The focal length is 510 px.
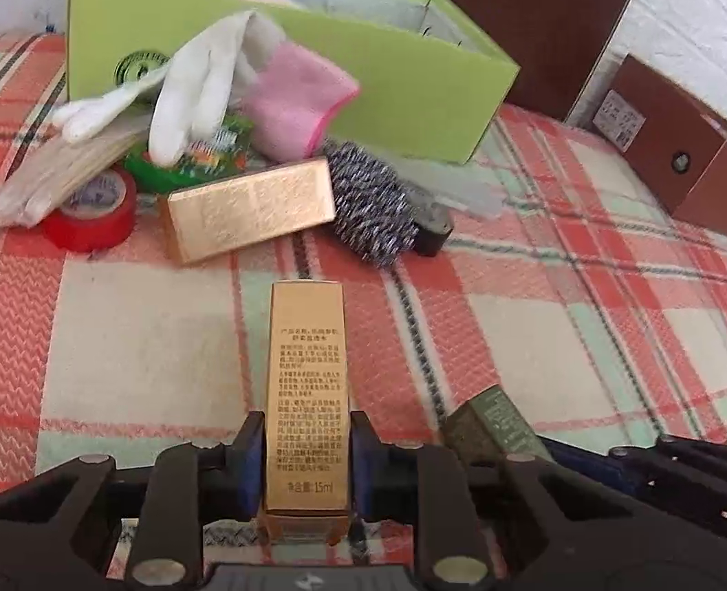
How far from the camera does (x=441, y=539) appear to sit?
0.069m

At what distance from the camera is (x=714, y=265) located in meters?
0.463

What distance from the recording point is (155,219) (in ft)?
0.766

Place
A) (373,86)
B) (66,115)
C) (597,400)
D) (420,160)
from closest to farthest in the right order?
(66,115) → (597,400) → (373,86) → (420,160)

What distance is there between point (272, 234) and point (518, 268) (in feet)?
0.541

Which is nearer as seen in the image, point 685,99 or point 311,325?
point 311,325

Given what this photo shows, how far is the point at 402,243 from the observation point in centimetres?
25.3

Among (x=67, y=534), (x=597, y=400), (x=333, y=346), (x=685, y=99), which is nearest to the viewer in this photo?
(x=67, y=534)

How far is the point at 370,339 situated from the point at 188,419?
3.58 inches

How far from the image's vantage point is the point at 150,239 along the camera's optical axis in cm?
22.5

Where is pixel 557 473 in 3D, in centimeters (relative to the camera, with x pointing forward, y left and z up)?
(9.1, -3.9, -3.4)

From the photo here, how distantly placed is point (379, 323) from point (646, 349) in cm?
20.7

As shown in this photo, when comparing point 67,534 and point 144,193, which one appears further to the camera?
point 144,193

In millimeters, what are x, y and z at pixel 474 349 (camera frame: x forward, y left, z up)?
(253, -56, -27)

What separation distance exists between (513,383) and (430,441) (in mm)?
65

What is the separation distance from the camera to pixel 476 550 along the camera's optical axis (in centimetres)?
6.6

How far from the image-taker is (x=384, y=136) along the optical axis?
1.078 feet

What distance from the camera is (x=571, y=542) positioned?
0.212 feet

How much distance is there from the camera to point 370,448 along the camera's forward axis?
4.39 inches

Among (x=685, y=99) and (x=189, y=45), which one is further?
(x=685, y=99)

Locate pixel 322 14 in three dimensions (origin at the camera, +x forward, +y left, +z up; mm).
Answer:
(250, 19, 154)

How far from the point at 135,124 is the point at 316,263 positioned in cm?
11.2

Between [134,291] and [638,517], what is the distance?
7.87 inches
